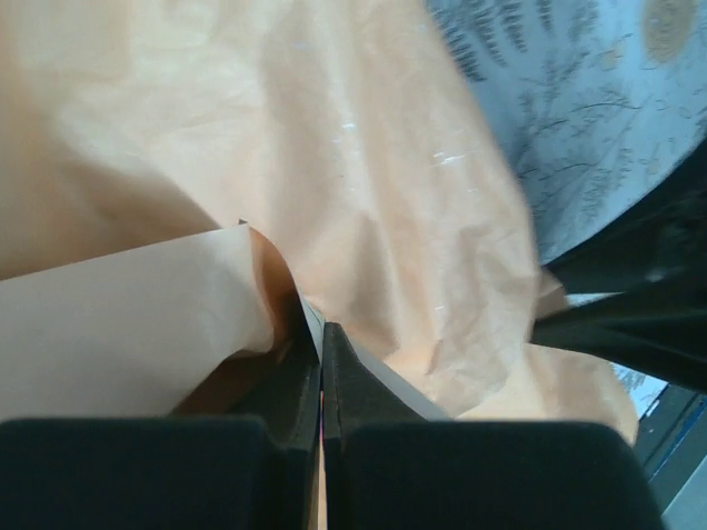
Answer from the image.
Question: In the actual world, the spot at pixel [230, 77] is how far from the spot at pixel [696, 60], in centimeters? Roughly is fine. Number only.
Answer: 27

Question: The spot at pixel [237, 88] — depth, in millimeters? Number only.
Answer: 146

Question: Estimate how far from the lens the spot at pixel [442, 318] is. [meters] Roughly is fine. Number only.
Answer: 0.19

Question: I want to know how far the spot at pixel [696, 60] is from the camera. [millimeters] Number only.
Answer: 274

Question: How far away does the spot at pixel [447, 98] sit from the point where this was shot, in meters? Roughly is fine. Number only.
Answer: 0.18

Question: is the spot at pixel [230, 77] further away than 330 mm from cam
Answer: No

